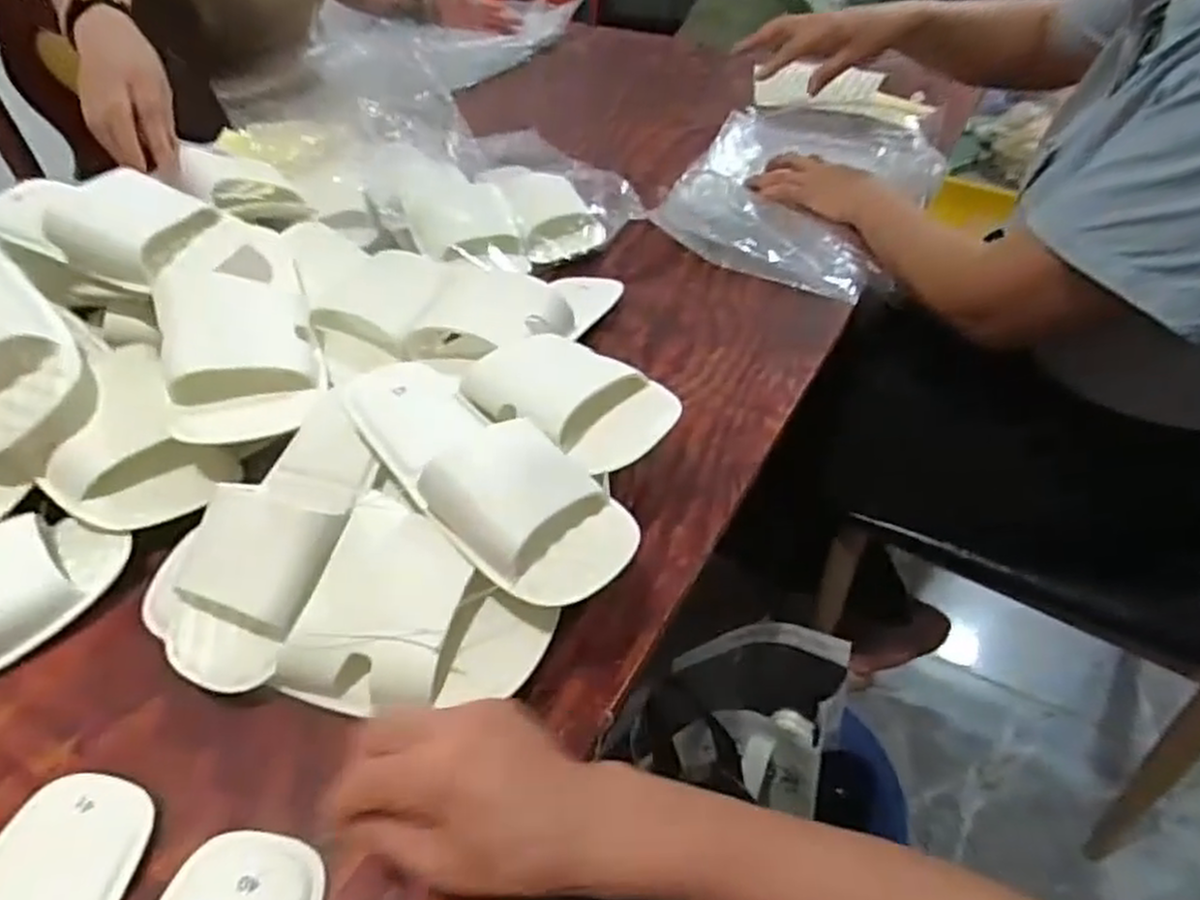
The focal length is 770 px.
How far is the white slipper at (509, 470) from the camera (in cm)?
47.8
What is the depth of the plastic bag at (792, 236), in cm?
90.8
